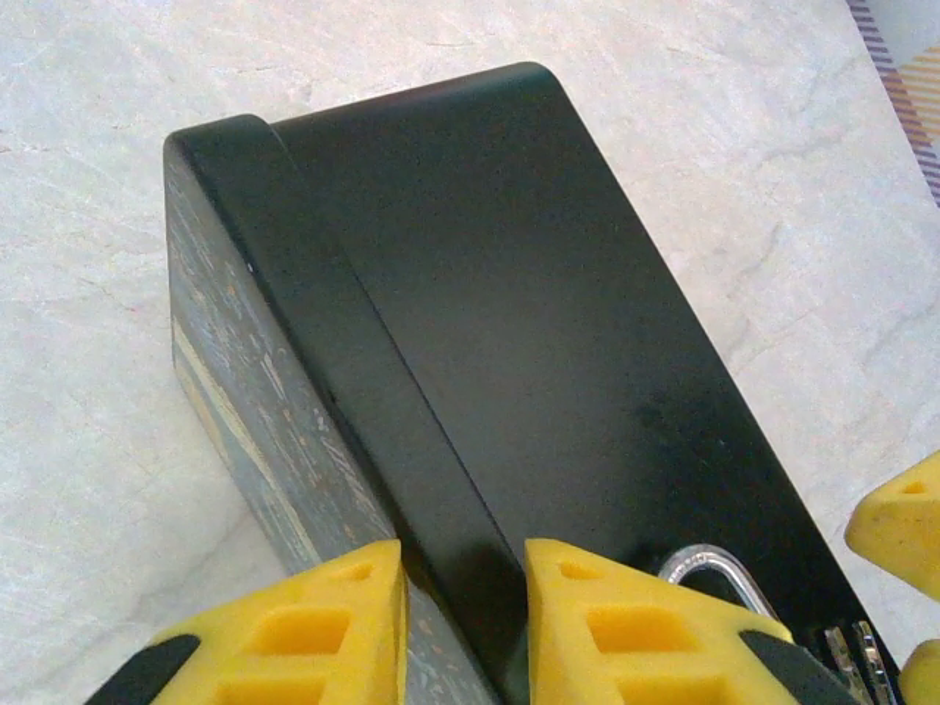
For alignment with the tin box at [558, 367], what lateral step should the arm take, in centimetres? Right 1.8 cm
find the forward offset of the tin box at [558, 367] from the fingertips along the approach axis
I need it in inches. 1.2 in
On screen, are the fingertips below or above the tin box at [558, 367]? Below
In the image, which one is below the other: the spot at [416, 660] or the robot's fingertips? The spot at [416, 660]
